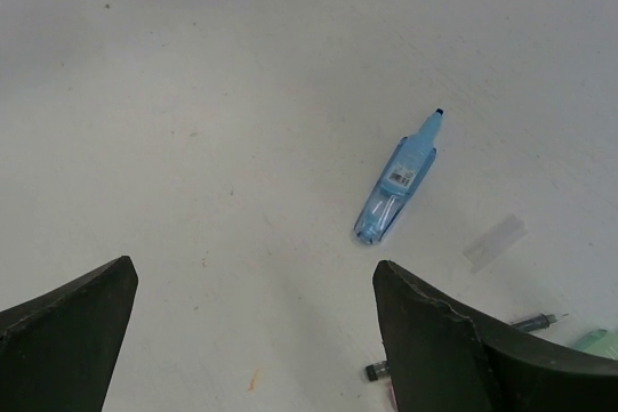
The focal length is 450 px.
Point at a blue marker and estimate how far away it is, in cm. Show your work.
Pixel: (412, 158)
Opposite edges: (386, 167), (417, 185)
Apparent size = √((417 - 386)² + (185 - 167)²) = 36 px
Physical size ≈ 2.5 cm
Distance = focal length · physical size / apparent size = 450 · 2.5 / 36 = 31.2 cm
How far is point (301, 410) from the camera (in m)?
0.271
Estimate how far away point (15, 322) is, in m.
0.090
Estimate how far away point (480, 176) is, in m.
0.309
